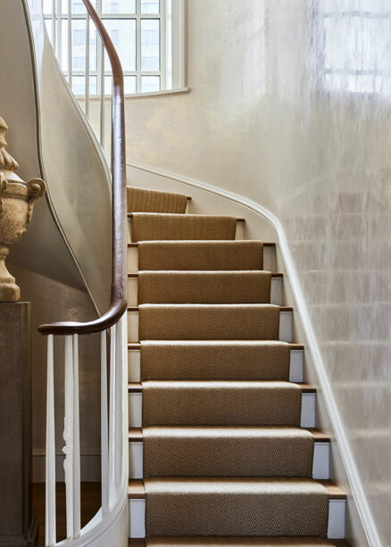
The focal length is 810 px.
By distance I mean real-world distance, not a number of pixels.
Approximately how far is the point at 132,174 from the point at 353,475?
345cm

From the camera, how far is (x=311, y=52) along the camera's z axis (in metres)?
3.79

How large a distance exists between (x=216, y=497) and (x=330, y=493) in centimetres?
43

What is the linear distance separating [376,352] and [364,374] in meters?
0.17

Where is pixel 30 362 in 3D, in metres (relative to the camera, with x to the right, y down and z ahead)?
(-0.82, 0.44, 3.96)

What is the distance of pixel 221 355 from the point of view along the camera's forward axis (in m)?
3.74

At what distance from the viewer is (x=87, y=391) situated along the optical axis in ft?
18.2

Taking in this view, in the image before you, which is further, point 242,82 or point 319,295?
point 242,82

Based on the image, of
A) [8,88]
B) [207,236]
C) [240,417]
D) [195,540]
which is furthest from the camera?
[207,236]

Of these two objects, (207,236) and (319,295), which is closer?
(319,295)

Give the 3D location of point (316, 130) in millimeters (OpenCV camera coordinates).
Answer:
(522, -615, 3611)

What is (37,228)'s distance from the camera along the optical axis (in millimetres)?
4795

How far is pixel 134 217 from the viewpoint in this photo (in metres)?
4.88

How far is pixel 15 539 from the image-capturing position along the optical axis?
3.72 metres

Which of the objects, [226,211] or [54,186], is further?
[226,211]

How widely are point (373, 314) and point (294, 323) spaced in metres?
1.28

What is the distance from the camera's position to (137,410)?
3441 millimetres

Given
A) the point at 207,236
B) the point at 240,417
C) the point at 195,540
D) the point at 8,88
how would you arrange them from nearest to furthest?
the point at 195,540 < the point at 240,417 < the point at 8,88 < the point at 207,236

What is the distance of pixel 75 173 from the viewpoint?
179 inches

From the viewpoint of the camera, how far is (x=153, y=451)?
3171mm

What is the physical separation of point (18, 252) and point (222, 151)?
1556 millimetres

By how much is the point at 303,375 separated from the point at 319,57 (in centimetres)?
141

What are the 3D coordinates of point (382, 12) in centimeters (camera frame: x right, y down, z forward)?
(59, -83, 270)
